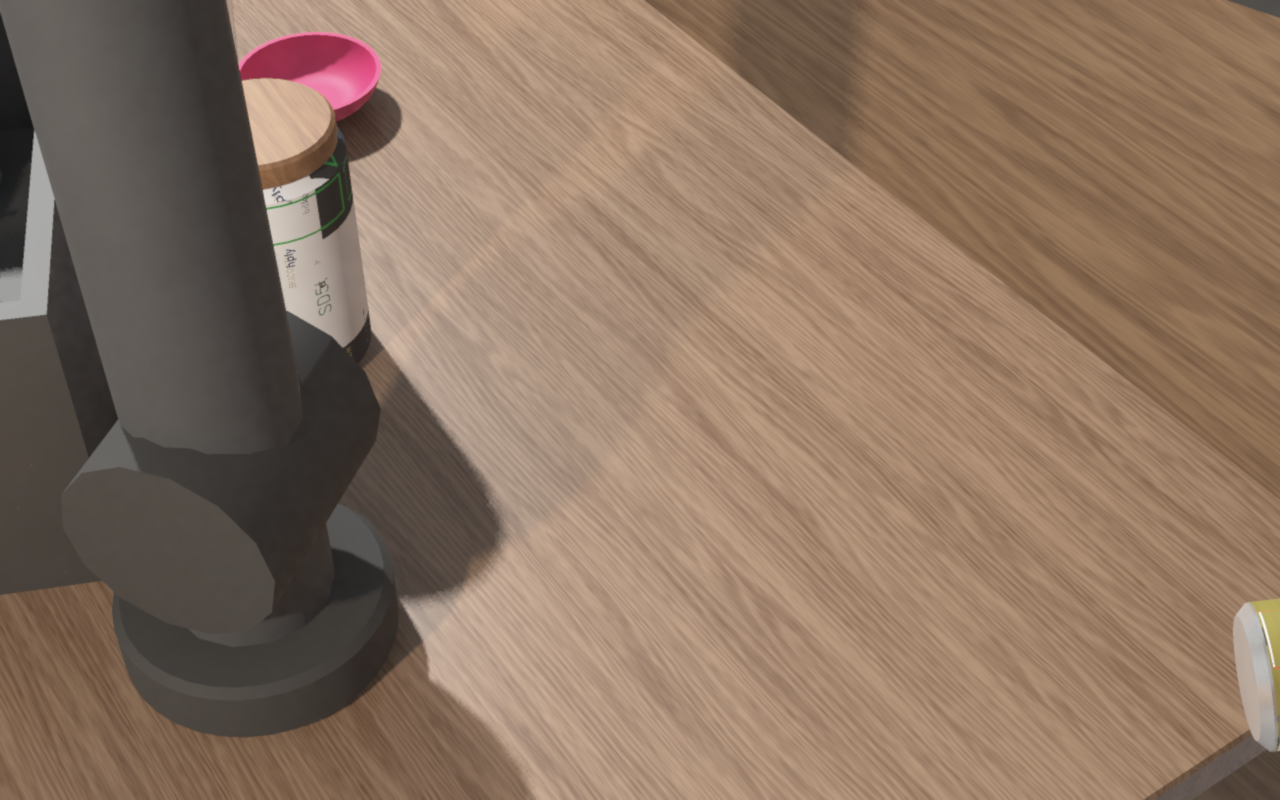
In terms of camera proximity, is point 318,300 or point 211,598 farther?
point 318,300

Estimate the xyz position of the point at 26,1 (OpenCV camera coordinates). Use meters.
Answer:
(-0.202, -0.131, 0.617)

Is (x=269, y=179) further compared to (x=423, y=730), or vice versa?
(x=269, y=179)

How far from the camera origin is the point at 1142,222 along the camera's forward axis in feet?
3.126

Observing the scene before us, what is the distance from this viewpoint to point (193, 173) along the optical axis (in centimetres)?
66.8

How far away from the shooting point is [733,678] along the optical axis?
2.849 ft

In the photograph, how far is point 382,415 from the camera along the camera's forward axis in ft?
3.266

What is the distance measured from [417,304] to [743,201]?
210 millimetres

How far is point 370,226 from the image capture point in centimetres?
111.2

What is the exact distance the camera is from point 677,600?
902 millimetres

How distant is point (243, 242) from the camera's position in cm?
70.3

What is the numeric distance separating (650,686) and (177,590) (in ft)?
0.720

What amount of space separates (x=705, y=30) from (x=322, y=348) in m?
0.516

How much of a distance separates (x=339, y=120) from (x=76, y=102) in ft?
1.826

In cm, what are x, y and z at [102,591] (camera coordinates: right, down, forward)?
(-26.0, 9.3, 90.8)

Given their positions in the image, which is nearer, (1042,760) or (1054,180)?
(1042,760)

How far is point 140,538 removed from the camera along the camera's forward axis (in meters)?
0.775
